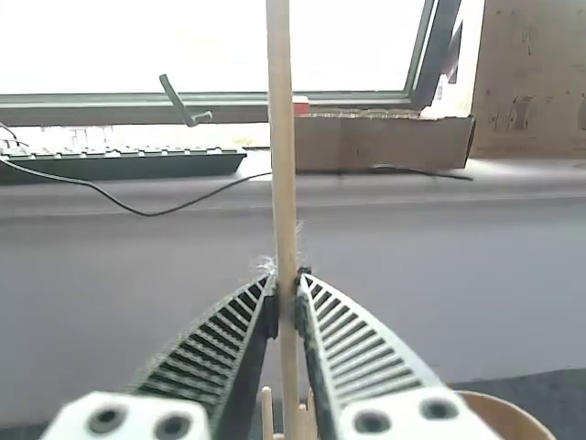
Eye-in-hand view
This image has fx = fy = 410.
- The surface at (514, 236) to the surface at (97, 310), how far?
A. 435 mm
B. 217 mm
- A
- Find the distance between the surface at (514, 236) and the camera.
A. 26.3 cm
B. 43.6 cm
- B
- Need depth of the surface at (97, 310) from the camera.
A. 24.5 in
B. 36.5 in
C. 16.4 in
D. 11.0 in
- C
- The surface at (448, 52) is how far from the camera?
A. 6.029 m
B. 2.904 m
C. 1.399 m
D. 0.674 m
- D
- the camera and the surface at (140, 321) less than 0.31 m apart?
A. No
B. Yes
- A
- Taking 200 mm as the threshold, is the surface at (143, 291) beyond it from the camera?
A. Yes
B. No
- A
